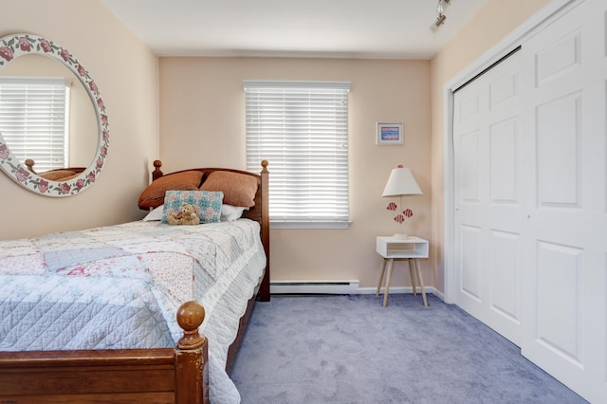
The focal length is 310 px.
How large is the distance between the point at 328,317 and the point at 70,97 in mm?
2402

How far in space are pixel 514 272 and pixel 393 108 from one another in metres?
1.91

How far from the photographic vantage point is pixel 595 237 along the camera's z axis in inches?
57.1

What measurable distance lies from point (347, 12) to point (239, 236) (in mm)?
1930

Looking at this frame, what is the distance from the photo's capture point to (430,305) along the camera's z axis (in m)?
2.81

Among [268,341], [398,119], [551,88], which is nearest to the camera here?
[551,88]

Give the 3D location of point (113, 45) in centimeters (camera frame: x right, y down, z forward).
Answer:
(-151, -124, 243)

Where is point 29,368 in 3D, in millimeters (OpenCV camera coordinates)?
(-648, 394, 728)

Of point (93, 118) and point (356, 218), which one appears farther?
point (356, 218)

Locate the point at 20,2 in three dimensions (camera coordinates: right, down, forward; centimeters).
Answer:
(-151, -107, 164)

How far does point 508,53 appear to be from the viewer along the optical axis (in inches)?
84.6

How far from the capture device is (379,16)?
2480 mm

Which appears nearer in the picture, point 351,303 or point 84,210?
point 84,210

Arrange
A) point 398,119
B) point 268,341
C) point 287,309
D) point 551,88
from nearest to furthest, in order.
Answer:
point 551,88
point 268,341
point 287,309
point 398,119

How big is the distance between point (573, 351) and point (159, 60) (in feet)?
13.1

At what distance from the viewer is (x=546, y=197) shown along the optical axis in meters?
1.75

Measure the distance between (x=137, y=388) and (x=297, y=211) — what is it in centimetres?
247

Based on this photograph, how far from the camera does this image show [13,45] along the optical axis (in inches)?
61.8

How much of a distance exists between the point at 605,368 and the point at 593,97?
1.26 meters

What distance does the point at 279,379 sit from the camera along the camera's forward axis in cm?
167

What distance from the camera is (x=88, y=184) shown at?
2121 mm

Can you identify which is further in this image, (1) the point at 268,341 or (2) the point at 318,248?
(2) the point at 318,248

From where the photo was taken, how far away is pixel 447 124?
2889mm
